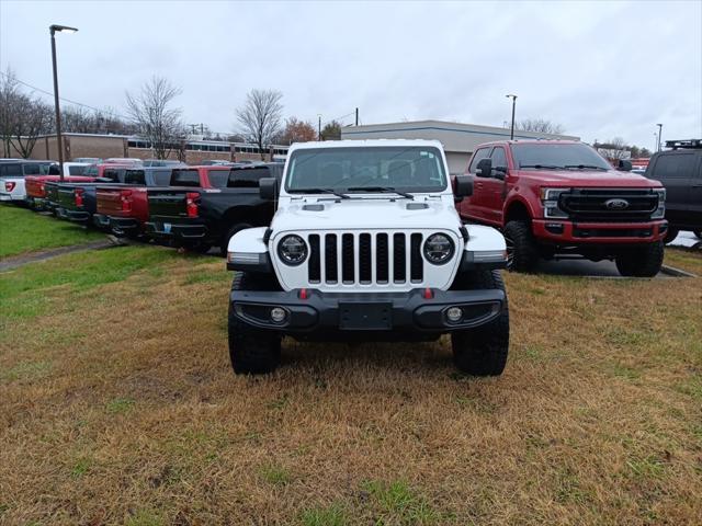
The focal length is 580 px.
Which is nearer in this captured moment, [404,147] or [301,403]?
[301,403]

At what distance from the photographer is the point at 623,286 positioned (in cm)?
725

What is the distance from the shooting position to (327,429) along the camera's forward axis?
356cm

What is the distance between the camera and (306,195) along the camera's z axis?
4.95 m

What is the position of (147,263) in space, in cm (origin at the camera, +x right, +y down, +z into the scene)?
(-359, 1, 1017)

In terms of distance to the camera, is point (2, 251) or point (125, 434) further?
point (2, 251)

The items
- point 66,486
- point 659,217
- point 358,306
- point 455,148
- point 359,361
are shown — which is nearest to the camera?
point 66,486

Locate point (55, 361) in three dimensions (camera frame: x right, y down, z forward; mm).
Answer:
(-2543, 844, 4965)

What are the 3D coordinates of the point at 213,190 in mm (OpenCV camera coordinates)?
(-2316, -1227, 9711)

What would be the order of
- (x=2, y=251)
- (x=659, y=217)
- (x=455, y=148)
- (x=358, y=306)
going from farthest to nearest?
(x=455, y=148) → (x=2, y=251) → (x=659, y=217) → (x=358, y=306)

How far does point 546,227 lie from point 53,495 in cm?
625

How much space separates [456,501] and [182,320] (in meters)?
3.91

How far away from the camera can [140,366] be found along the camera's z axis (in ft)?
15.4

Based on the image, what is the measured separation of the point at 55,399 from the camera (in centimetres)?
409

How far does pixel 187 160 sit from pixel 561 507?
2291 inches

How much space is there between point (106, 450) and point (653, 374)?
3.87m

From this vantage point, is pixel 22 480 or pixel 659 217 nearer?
pixel 22 480

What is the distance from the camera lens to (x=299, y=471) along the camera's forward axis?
3.14 m

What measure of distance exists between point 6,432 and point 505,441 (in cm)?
306

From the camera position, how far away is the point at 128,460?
325 centimetres

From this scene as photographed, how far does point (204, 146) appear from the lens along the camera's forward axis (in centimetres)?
6612

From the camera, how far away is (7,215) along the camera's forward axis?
18.4 m

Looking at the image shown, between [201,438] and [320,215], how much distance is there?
5.62 feet
